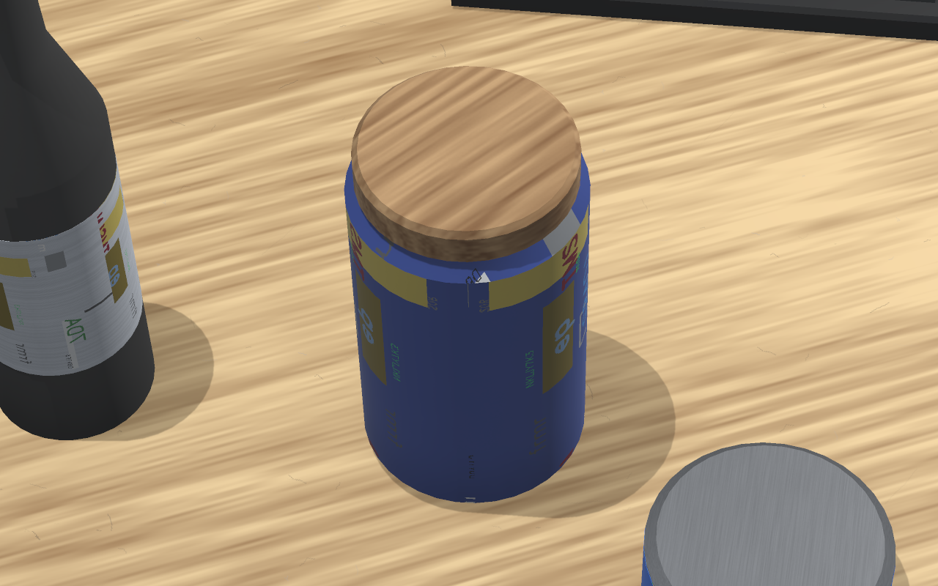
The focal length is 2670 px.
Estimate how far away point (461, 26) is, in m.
1.097
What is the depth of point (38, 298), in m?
0.907
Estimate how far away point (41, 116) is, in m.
0.853
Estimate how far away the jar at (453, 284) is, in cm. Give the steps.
Physical size ≈ 7.8 cm
Opposite edges: (352, 284), (587, 284)
Size in pixels = 587 − 352 = 235 px
Distance from the camera = focal length × physical size ÷ size in pixels = 2670 × 7.8 ÷ 235 = 88.6 cm
